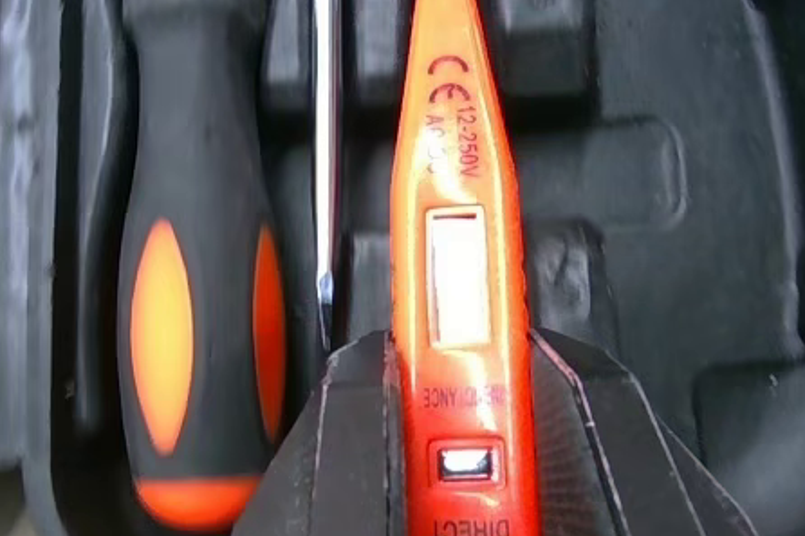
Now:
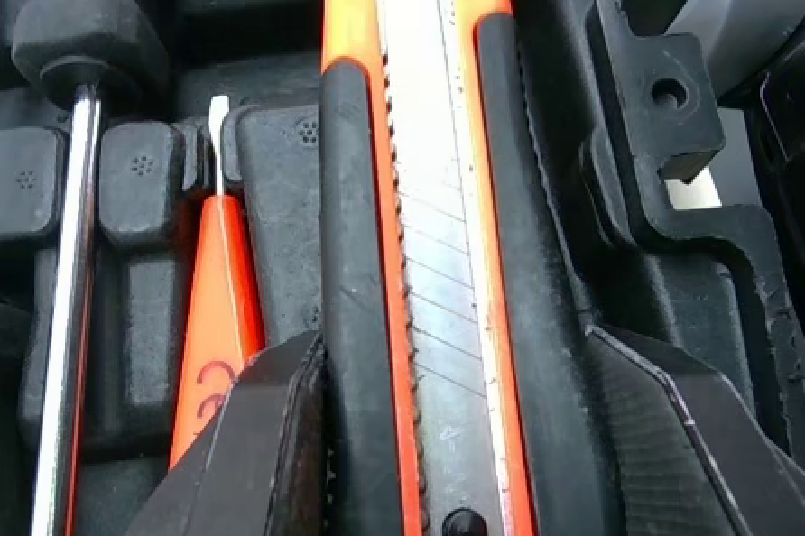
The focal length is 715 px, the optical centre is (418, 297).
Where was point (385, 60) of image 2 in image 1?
out of view
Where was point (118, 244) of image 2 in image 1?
out of view
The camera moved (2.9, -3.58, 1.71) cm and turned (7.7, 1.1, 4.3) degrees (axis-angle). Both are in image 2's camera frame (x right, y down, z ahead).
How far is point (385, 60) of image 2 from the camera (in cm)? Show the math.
Same point in image 1: out of view, so can't triangulate
Depth by eye ≈ 10.6 cm
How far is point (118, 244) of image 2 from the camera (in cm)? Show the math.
Same point in image 1: out of view, so can't triangulate
Depth by eye ≈ 10.6 cm
